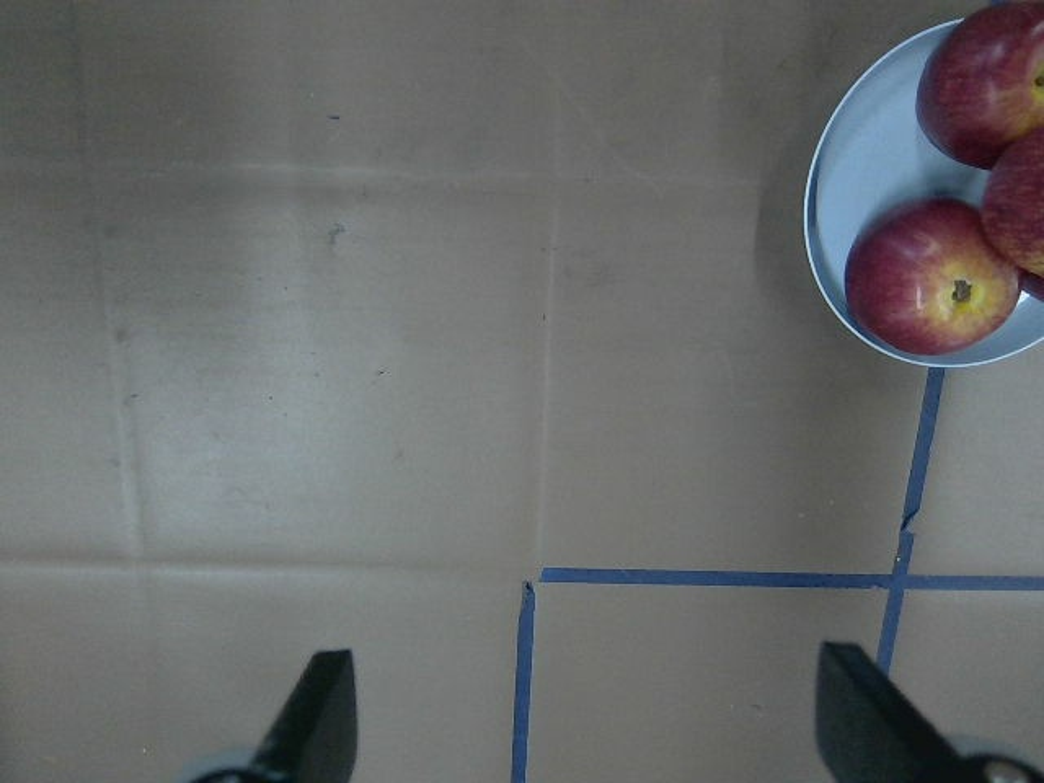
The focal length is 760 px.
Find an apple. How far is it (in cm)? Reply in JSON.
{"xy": [930, 286], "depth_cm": 36.5}
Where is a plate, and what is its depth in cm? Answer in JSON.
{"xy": [875, 162], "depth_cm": 41.1}
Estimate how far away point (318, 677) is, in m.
0.133
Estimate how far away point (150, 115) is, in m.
0.401
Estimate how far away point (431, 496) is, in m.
0.459
